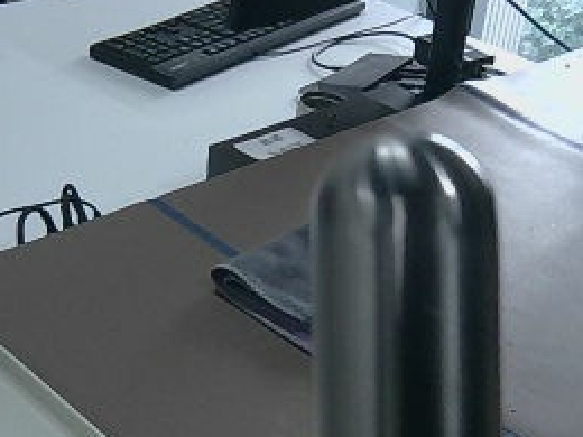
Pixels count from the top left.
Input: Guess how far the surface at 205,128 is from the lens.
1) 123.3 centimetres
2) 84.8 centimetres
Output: 1
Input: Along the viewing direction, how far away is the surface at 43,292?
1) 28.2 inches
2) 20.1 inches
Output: 1
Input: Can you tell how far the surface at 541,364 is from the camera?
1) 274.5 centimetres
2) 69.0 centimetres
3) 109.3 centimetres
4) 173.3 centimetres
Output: 2
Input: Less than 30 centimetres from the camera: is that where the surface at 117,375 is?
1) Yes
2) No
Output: 2
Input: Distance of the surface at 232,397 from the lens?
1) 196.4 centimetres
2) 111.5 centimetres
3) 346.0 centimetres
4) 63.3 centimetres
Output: 4
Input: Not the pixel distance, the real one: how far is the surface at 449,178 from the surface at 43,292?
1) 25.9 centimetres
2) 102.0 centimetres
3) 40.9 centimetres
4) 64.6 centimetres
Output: 4
